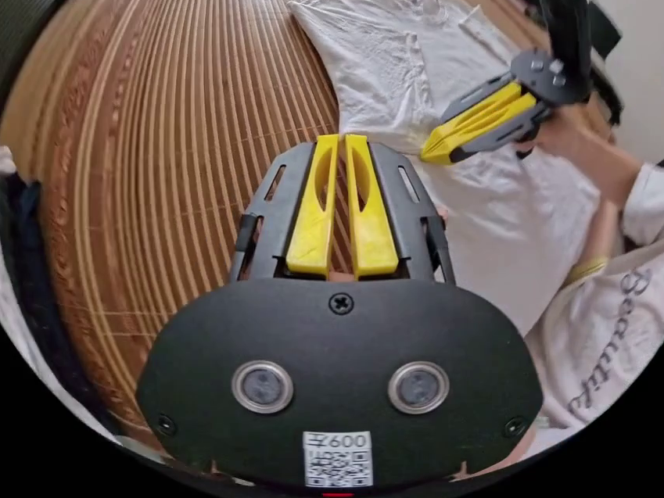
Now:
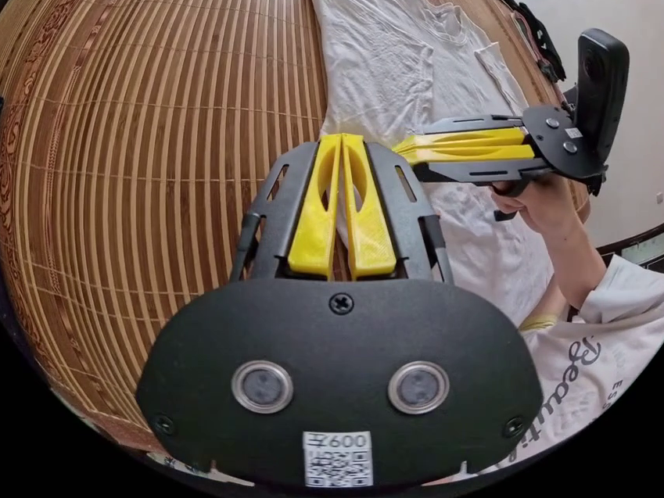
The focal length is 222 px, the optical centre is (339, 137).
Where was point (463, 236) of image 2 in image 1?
[485, 195]
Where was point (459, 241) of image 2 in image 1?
[483, 200]
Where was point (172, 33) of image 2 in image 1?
[187, 88]
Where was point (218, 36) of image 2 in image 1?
[227, 81]
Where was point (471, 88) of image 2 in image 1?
[462, 59]
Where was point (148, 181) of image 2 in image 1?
[203, 213]
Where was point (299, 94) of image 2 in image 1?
[308, 110]
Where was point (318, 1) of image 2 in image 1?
[304, 23]
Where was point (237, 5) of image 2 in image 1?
[234, 49]
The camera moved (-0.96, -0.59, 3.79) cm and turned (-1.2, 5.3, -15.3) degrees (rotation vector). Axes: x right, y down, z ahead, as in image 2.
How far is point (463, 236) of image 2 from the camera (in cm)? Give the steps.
Same point in image 1: (485, 195)
Lens distortion: too large to triangulate
Estimated depth ≈ 27.5 cm
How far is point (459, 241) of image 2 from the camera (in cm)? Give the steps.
Same point in image 1: (483, 200)
Lens distortion: too large to triangulate
Estimated depth ≈ 27.0 cm
